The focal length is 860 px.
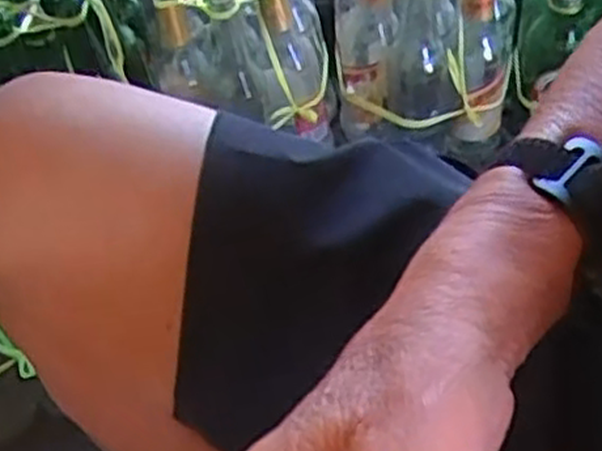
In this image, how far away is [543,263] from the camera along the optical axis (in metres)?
0.299

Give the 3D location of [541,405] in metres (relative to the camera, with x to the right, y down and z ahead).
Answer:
(0.104, 0.078, 0.366)

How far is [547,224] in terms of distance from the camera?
0.304 meters

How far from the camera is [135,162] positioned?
37.9cm

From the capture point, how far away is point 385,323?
10.70 inches

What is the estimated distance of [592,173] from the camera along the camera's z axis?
31.9 centimetres

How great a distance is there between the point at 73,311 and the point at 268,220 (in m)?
0.105

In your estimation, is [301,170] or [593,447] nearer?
[593,447]

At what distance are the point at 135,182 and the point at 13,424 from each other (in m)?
0.572

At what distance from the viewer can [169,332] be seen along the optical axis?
0.405 metres

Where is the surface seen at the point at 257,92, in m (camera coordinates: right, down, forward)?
(-0.050, -0.154, 1.013)

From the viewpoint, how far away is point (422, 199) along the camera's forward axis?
41.0 cm

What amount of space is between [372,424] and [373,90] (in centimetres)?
86.7

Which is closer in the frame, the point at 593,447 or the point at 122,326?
the point at 593,447

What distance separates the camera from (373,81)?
1062 millimetres

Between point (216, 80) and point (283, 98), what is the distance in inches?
3.37

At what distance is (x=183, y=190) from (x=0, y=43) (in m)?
0.611

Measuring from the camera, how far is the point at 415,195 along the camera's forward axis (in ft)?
1.350

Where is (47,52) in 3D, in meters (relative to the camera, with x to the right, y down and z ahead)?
(-0.275, -0.187, 0.962)

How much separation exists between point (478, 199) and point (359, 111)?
0.827 meters
